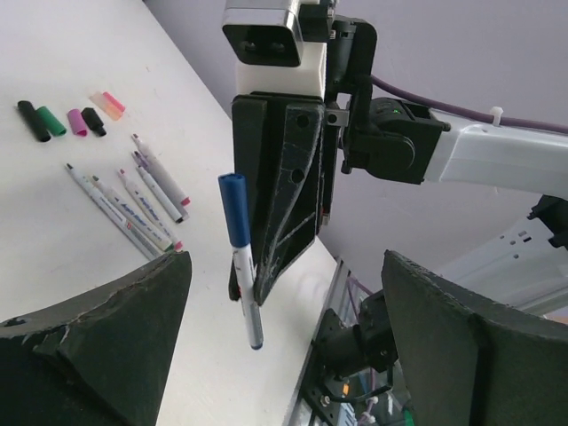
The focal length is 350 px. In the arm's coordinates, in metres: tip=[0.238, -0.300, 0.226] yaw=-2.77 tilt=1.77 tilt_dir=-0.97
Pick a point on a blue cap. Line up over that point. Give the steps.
Blue cap: at (232, 184)
Going straight down, the gripper lands at: (52, 418)
Gap right in the picture ≈ -0.034 m (measured parallel to the ground, though from here the point appears right of the landing spot)
Gap up in the picture ≈ 0.023 m
Picture right, in the arm's axes = (cos(yaw), sin(yaw)) = (cos(-2.77), sin(-2.77)) = (-0.932, -0.363)
Picture up, in the arm's axes = (-sin(yaw), cos(yaw)) = (0.363, -0.932)
Move = gap right * picture right + gap up * picture up = -0.034 * (-0.932, -0.363) + 0.023 * (0.363, -0.932) = (0.040, -0.009) m
Target = tip + move = (0.238, -0.300) + (0.040, -0.009) = (0.278, -0.309) m
Length of the move = sqrt(0.040^2 + (-0.009)^2) = 0.041 m
Lined up already (within 0.02 m)? 0.041 >= 0.02, so no
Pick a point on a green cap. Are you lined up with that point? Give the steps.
Green cap: at (51, 123)
Going straight down, the gripper lands at: (52, 418)
Gap right in the picture ≈ -0.149 m
Gap up in the picture ≈ 0.221 m
Picture right, in the arm's axes = (cos(yaw), sin(yaw)) = (cos(-2.77), sin(-2.77)) = (-0.932, -0.363)
Picture up, in the arm's axes = (-sin(yaw), cos(yaw)) = (0.363, -0.932)
Move = gap right * picture right + gap up * picture up = -0.149 * (-0.932, -0.363) + 0.221 * (0.363, -0.932) = (0.219, -0.152) m
Target = tip + move = (0.238, -0.300) + (0.219, -0.152) = (0.457, -0.452) m
Length of the move = sqrt(0.219^2 + (-0.152)^2) = 0.267 m
Lined up (within 0.02 m)? 0.267 >= 0.02, so no
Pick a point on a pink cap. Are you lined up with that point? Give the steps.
Pink cap: at (77, 123)
Going straight down, the gripper lands at: (52, 418)
Gap right in the picture ≈ -0.136 m (measured parallel to the ground, though from here the point appears right of the landing spot)
Gap up in the picture ≈ 0.251 m
Picture right, in the arm's axes = (cos(yaw), sin(yaw)) = (cos(-2.77), sin(-2.77)) = (-0.932, -0.363)
Picture up, in the arm's axes = (-sin(yaw), cos(yaw)) = (0.363, -0.932)
Move = gap right * picture right + gap up * picture up = -0.136 * (-0.932, -0.363) + 0.251 * (0.363, -0.932) = (0.218, -0.185) m
Target = tip + move = (0.238, -0.300) + (0.218, -0.185) = (0.456, -0.485) m
Length of the move = sqrt(0.218^2 + (-0.185)^2) = 0.286 m
Lined up (within 0.02 m)? 0.286 >= 0.02, so no
